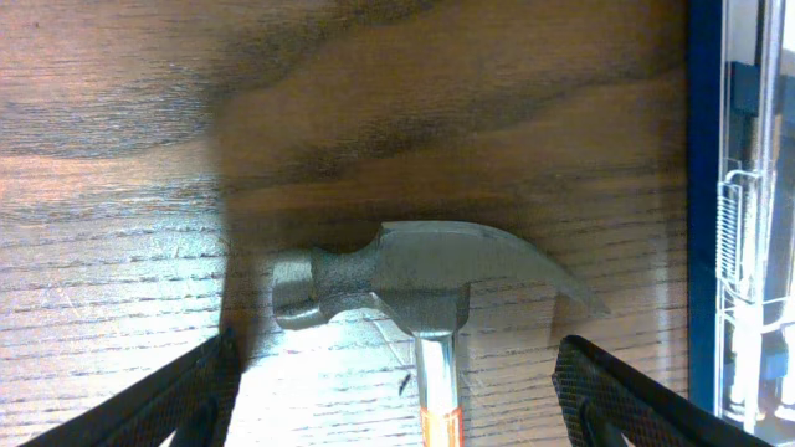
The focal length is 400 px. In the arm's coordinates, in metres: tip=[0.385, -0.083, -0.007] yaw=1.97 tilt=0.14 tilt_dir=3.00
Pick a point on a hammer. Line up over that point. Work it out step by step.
Hammer: pixel (410, 275)
Spot straight below the gripper: (391, 356)
Error right in the image ~ 0.003 m
Error up in the image ~ 0.028 m
Image right, in the arm's axes = (cos(yaw), sin(yaw)) = (cos(1.97), sin(1.97)) = (-0.389, 0.921)
Image up, in the arm's axes = (-sin(yaw), cos(yaw)) = (-0.921, -0.389)
Move = error right * image right + error up * image up = 0.003 * (-0.389, 0.921) + 0.028 * (-0.921, -0.389) = (-0.027, -0.008) m
Goal = tip + move = (0.385, -0.083) + (-0.027, -0.008) = (0.358, -0.091) m
Distance to move = sqrt((-0.027)**2 + (-0.008)**2) = 0.028 m
Lined up before the move (within 0.02 m)? 0.028 >= 0.02, so no
